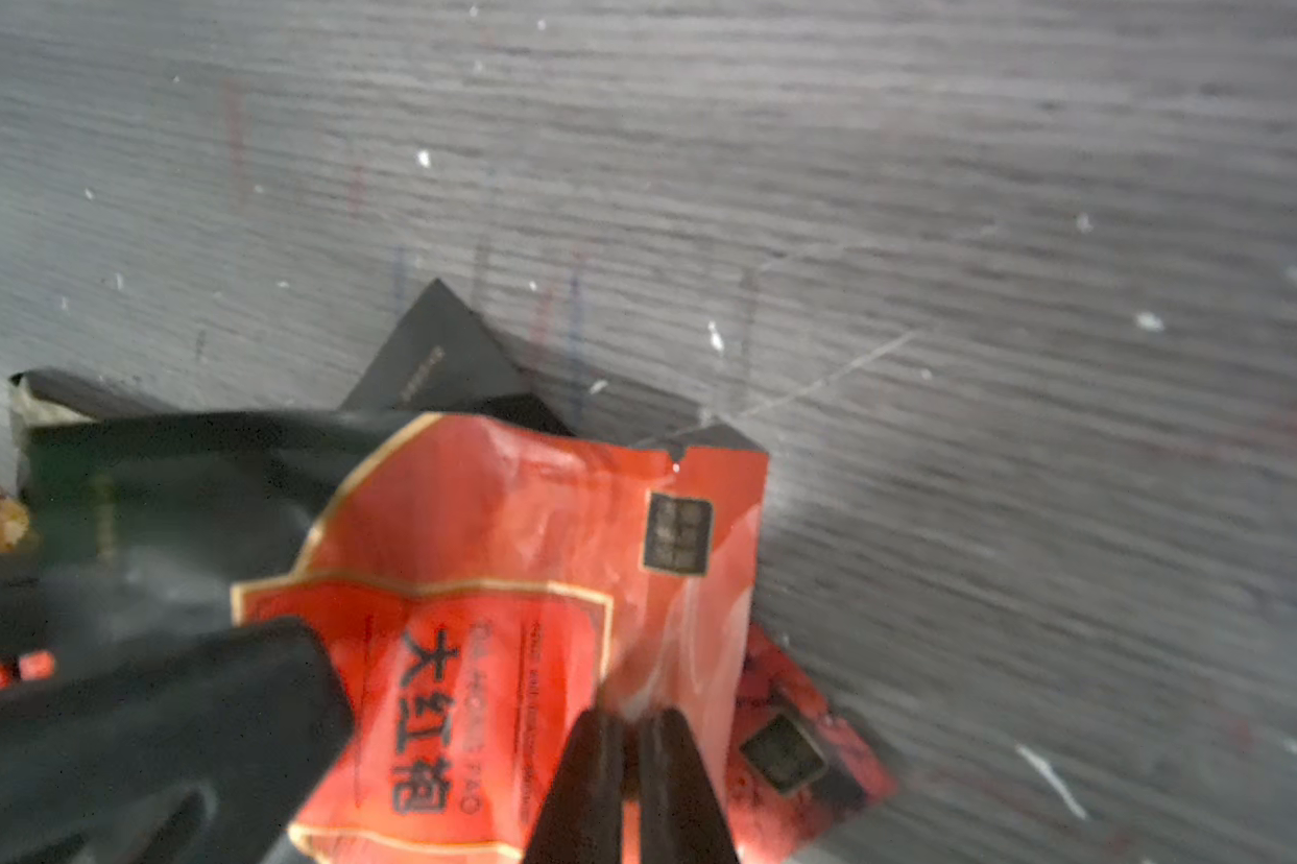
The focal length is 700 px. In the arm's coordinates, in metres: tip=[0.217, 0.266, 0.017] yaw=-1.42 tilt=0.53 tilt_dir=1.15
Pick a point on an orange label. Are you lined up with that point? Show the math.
Orange label: pixel (467, 668)
Spot straight below the gripper: (658, 739)
Error right in the picture ≈ -0.023 m
Error up in the picture ≈ 0.010 m
Picture right, in the arm's axes = (cos(yaw), sin(yaw)) = (cos(-1.42), sin(-1.42)) = (0.150, -0.989)
Picture up, in the arm's axes = (-sin(yaw), cos(yaw)) = (0.989, 0.150)
Move = error right × picture right + error up × picture up = -0.023 × (0.150, -0.989) + 0.010 × (0.989, 0.150) = (0.006, 0.024) m
New position = tip + move = (0.217, 0.266) + (0.006, 0.024) = (0.223, 0.290) m
Length of the move = √(0.006² + 0.024²) = 0.025 m
Lined up (within 0.02 m)? 0.025 ≥ 0.02, so no
